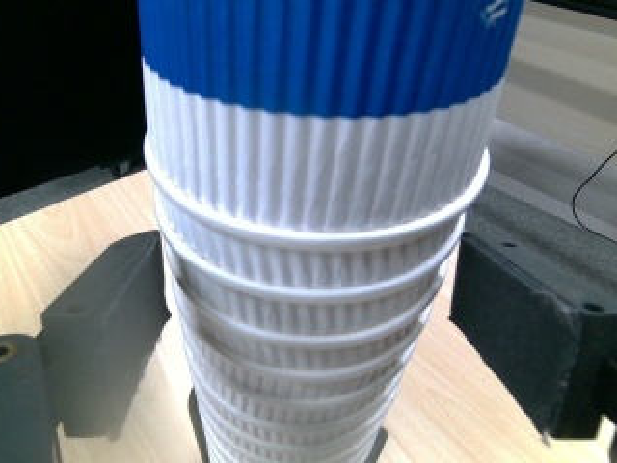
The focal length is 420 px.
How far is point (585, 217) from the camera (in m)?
1.451
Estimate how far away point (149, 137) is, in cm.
7.1
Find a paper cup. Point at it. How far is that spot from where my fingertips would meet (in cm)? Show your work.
Where the fingertips would meet: at (304, 255), depth ≈ 11.2 cm
Paper cup: at (321, 120), depth ≈ 5.0 cm
Ahead = object depth − fingertip depth = 5.0 − 11.2 = -6.2 cm
Right of the fingertips ≈ -0.3 cm
Down from the fingertips ≈ -2.0 cm
Total distance = √(ahead² + right² + down²) = √((-6.2)² + (-0.3)² + (-2.0)²) = 6.5 cm
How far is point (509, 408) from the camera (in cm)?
32.0
